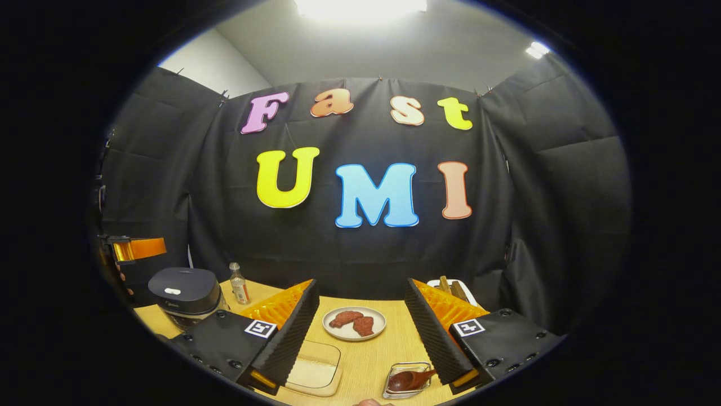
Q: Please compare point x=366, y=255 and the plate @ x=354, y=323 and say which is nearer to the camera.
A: The plate @ x=354, y=323 is closest.
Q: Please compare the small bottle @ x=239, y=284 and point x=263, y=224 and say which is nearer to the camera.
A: The small bottle @ x=239, y=284 is closest.
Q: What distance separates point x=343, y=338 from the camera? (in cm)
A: Point x=343, y=338 sits about 39.2 centimetres away.
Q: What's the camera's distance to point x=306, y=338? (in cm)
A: Around 38.1 centimetres.
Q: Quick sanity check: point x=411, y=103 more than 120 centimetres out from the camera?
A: no
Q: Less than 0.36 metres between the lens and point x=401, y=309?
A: no
